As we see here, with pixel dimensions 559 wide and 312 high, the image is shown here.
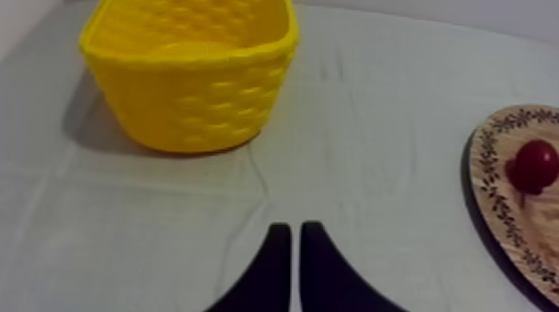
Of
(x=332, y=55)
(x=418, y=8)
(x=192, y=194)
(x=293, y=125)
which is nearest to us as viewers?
(x=192, y=194)

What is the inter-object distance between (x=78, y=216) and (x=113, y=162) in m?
0.072

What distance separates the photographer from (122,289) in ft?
0.980

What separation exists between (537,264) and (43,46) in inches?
26.98

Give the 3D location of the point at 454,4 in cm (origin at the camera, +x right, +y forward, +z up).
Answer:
(30.0, 65.6, 26.1)

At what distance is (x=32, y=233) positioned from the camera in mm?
330

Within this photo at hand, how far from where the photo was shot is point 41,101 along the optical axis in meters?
0.467

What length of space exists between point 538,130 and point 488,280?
0.249m

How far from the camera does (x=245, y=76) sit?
0.344 metres

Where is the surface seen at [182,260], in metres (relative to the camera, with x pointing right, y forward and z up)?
(-0.077, 0.324, -0.082)

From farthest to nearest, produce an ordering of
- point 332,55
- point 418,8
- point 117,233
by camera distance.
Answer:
1. point 418,8
2. point 332,55
3. point 117,233

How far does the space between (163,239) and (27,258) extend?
4.93 inches

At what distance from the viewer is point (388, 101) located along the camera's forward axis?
19.45 inches

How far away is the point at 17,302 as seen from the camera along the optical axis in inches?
10.93

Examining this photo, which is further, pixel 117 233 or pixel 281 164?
pixel 281 164

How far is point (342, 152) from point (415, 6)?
0.386 meters

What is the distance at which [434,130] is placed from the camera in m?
0.457

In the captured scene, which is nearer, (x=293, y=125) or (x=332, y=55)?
(x=293, y=125)

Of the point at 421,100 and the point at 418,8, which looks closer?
the point at 421,100

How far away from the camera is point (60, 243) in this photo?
12.86 inches

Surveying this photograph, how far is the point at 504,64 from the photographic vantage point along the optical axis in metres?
0.588

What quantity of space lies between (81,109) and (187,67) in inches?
8.45

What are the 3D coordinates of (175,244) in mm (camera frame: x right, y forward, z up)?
(-84, 335, -71)
